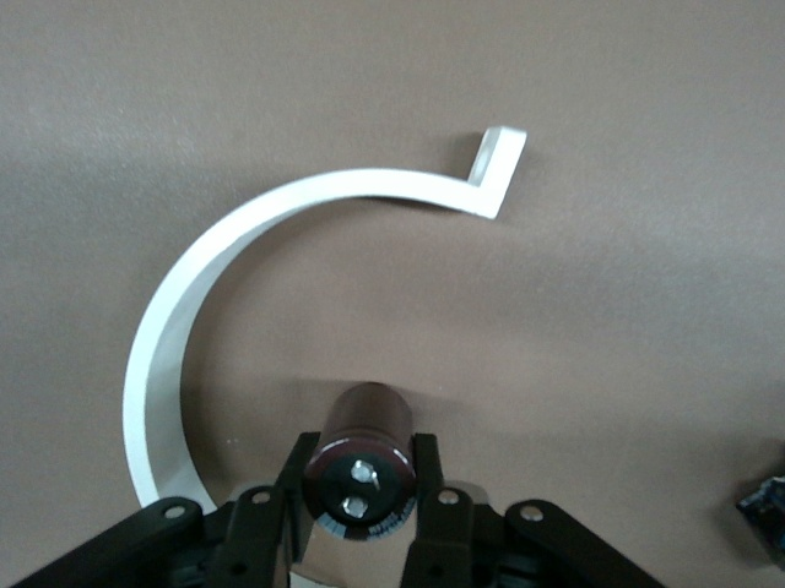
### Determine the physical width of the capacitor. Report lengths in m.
0.027

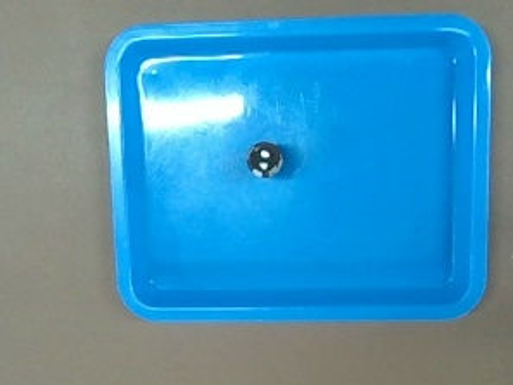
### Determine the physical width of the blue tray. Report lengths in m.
0.335

